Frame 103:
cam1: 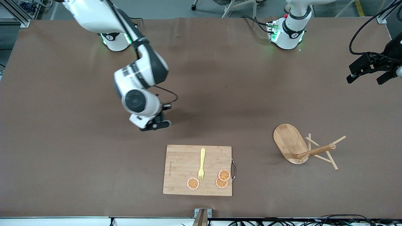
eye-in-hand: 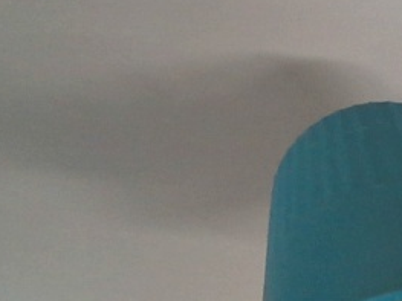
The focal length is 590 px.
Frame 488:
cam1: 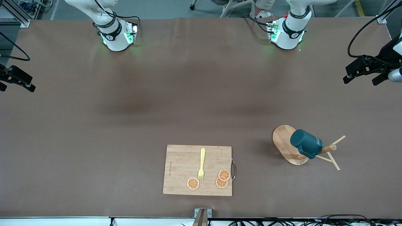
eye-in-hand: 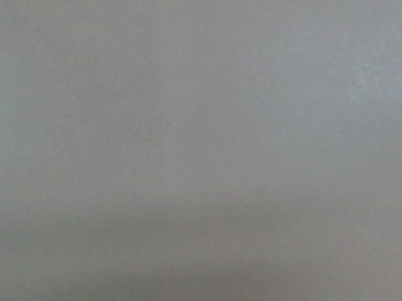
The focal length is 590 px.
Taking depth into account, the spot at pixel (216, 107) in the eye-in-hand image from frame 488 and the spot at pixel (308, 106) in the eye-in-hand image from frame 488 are 9.6 cm apart.
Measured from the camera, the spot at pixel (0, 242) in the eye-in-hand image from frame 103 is 34.1 cm away.
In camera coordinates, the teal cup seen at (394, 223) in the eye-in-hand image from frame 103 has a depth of 13.4 cm.
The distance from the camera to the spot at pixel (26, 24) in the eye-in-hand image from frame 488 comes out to 65.6 cm.
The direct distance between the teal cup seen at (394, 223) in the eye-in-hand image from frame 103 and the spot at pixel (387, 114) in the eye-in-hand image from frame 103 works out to 6.4 cm.
